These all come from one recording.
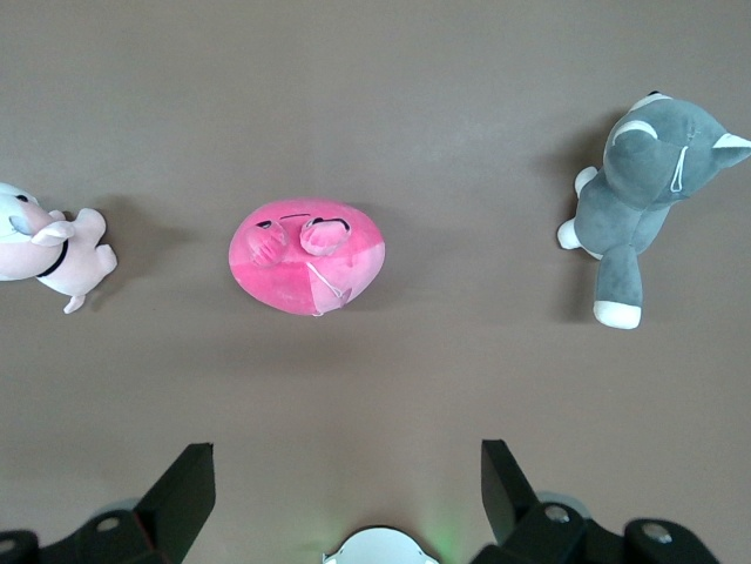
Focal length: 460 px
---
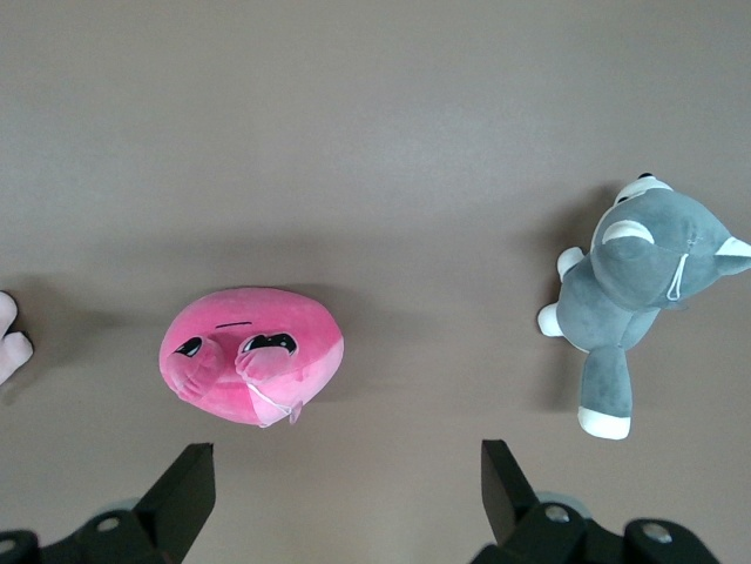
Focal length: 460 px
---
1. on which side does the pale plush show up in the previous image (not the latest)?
right
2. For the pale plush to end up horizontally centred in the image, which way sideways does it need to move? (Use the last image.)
left
